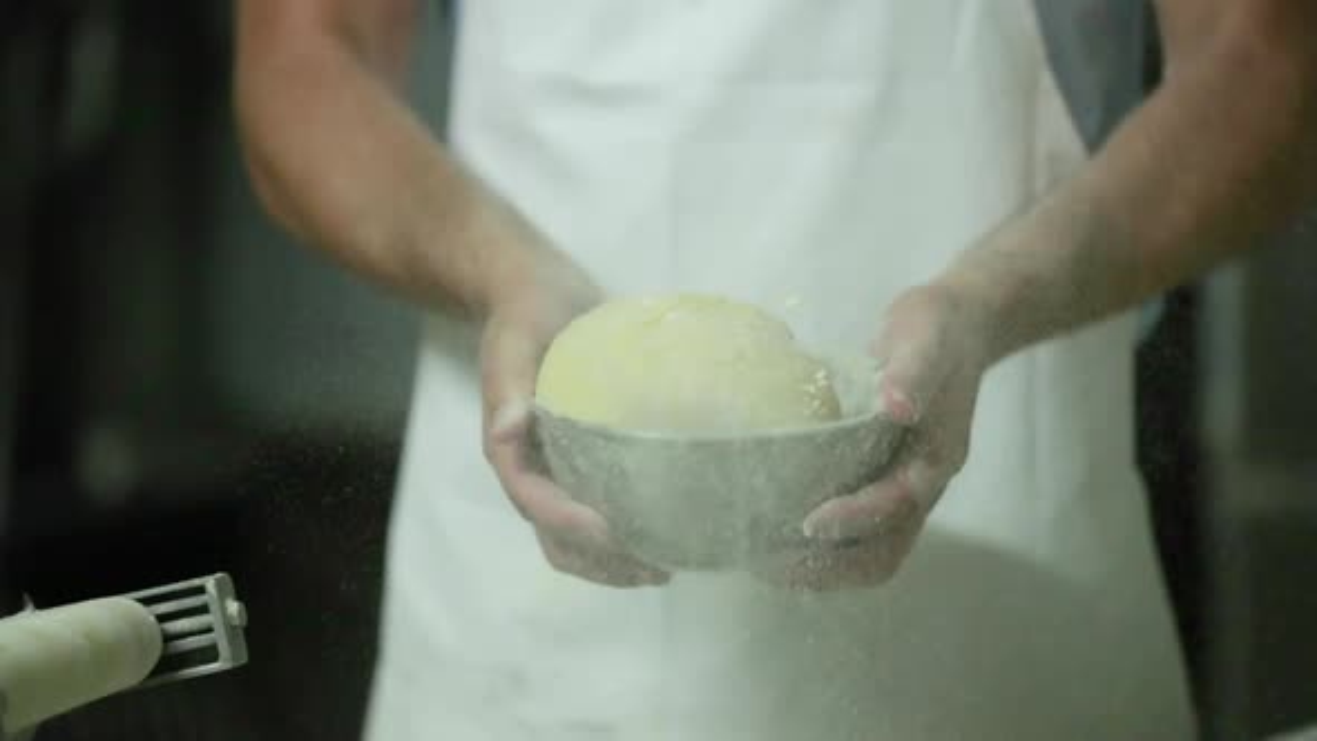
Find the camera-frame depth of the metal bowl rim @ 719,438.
4.2 feet.
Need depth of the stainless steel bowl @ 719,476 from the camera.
4.2 feet.
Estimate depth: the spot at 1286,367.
5.2 feet.
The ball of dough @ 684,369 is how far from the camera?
4.3 feet.
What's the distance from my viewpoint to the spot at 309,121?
4.9 feet.
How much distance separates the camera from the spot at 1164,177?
4.7 feet.
